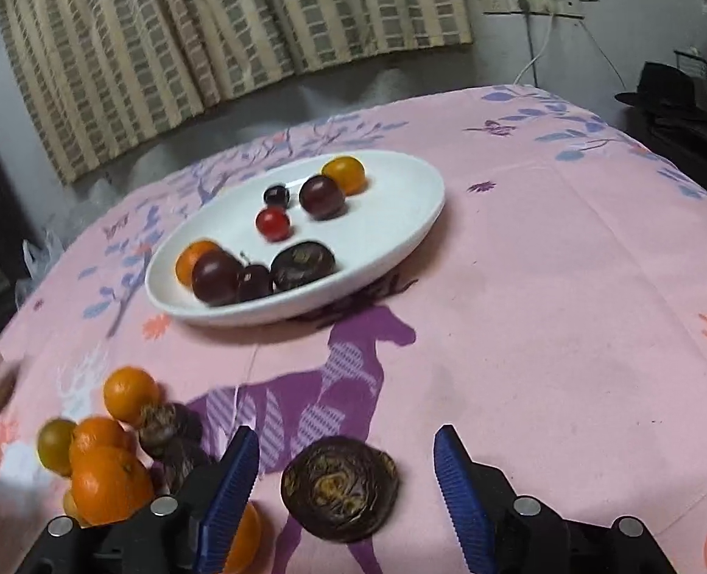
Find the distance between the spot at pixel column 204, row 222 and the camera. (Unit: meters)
~0.367 meters.

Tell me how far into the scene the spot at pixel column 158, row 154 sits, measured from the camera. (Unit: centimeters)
~110.9 centimeters.

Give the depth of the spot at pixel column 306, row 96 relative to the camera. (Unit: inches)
~40.4 inches.

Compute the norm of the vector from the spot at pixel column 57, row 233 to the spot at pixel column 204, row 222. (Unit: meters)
~1.151 meters.

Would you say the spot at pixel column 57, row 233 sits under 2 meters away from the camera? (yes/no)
Yes.

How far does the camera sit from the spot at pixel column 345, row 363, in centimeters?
~19.6 centimeters.

